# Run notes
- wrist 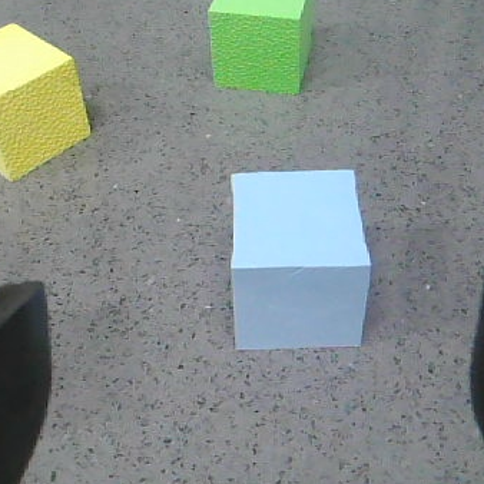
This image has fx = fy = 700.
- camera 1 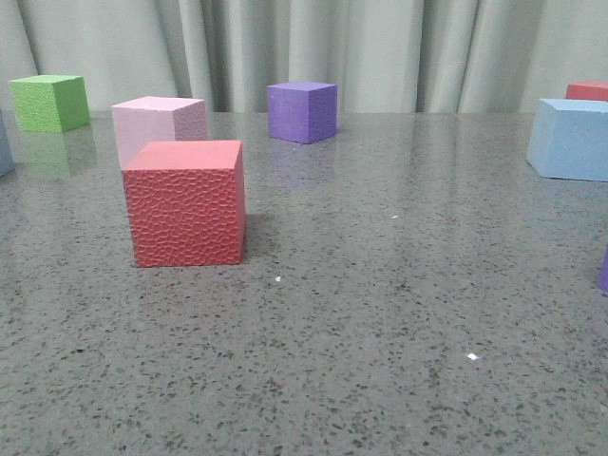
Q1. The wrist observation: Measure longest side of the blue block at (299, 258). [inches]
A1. 3.3 in

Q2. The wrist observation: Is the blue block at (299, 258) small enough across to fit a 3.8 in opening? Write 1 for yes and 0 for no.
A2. 1

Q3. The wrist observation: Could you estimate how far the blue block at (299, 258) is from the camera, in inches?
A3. 11.7 in

